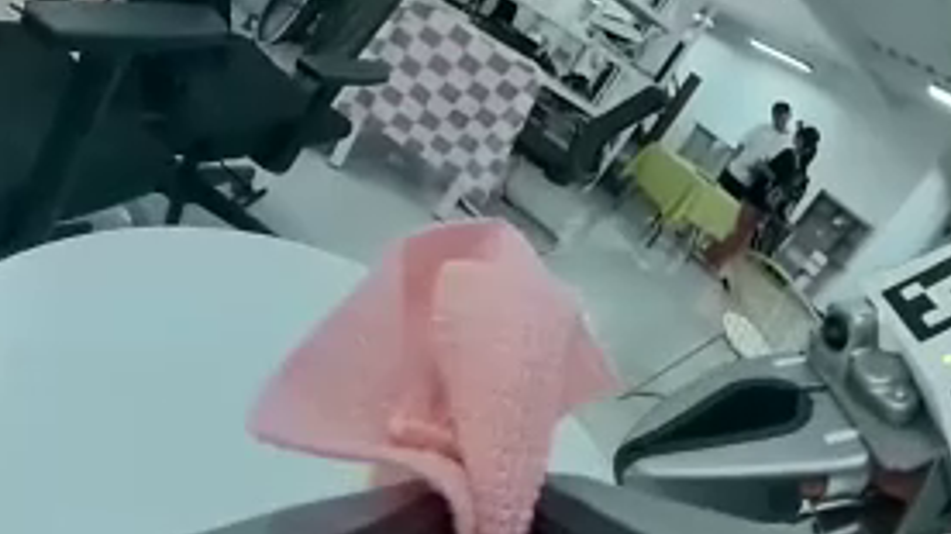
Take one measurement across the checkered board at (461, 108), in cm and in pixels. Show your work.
True size ≈ 62.8 cm
Endpoints: (373, 48), (512, 143)
Size in pixels = √((512 − 373)² + (143 − 48)²) = 168 px
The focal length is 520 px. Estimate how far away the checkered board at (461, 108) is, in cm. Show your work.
Distance from the camera = focal length × true size / size in pixels = 520 × 62.8 / 168 = 194.4 cm
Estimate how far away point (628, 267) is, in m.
3.127
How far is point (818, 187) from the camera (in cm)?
432.3
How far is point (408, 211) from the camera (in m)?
2.086
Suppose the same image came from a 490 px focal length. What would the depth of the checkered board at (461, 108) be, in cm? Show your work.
Distance from the camera = focal length × true size / size in pixels = 490 × 62.8 / 168 = 183.2 cm
